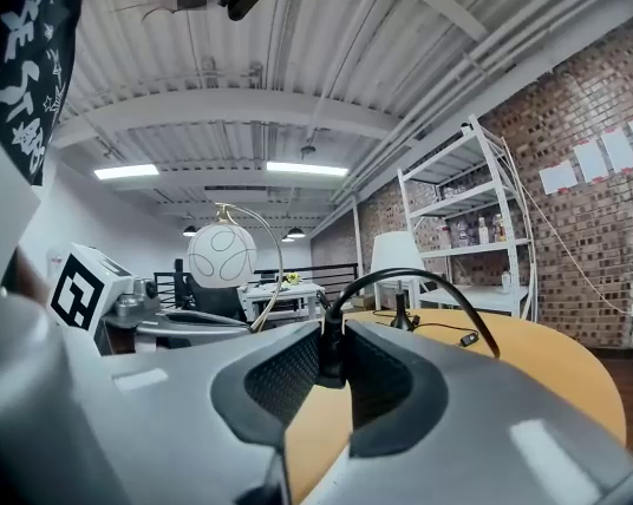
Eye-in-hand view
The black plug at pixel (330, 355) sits 0.102 m from the camera.
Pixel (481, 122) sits 0.959 m from the camera.
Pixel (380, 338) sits 0.081 m from the camera.
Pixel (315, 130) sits 1.989 m from the camera.
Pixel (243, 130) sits 1.929 m from the camera.
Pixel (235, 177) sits 2.852 m from the camera.
